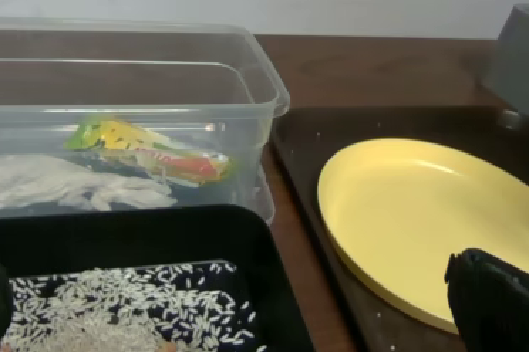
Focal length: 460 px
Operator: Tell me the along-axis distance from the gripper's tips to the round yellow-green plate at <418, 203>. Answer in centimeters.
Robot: roughly 22.3 centimeters
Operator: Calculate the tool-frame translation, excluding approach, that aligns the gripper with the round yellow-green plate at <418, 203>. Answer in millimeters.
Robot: 152 millimeters right; 150 millimeters down
